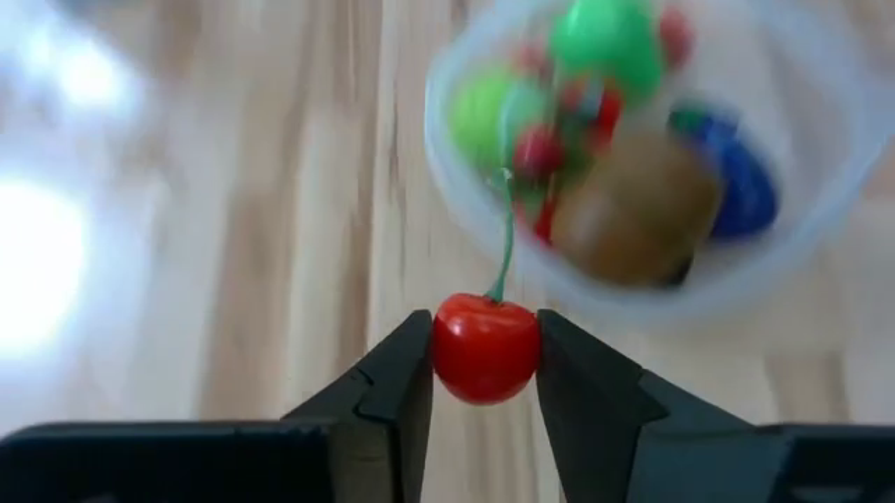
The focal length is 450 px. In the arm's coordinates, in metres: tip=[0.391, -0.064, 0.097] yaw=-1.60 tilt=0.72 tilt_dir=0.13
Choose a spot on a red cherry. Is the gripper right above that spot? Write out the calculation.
Red cherry: at (485, 347)
Spot straight below the gripper: (493, 335)
Gap right in the image ≈ -0.001 m
Gap up in the image ≈ -0.005 m
Image right, in the arm's axes = (cos(yaw), sin(yaw)) = (cos(-1.60), sin(-1.60)) = (-0.029, -1.000)
Image up, in the arm's axes = (-sin(yaw), cos(yaw)) = (1.000, -0.029)
Move = gap right * image right + gap up * image up = -0.001 * (-0.029, -1.000) + (-0.005) * (1.000, -0.029) = (-0.005, 0.001) m
New position = tip + move = (0.391, -0.064) + (-0.005, 0.001) = (0.386, -0.063) m
Distance to move = sqrt((-0.005)^2 + 0.001^2) = 0.005 m
Lined up (within 0.02 m)? 0.005 < 0.02, so yes
